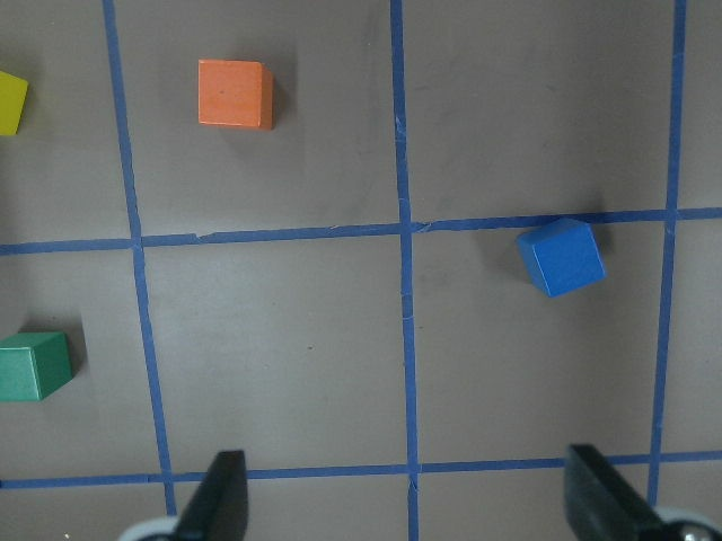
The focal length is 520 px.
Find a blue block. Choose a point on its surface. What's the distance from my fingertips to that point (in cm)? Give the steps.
Where the fingertips would meet: at (401, 459), depth ≈ 16.0 cm
Blue block: at (560, 253), depth ≈ 42.2 cm
Ahead = object depth - fingertip depth = 42.2 - 16.0 = 26.2 cm
Right of the fingertips ≈ 14.6 cm
Down from the fingertips ≈ -7.2 cm
Distance = sqrt(ahead^2 + right^2 + down^2) = sqrt(26.2^2 + 14.6^2 + (-7.2)^2) = 30.8 cm
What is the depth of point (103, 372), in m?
0.502
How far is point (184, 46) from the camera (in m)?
0.445
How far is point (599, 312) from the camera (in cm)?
48.3
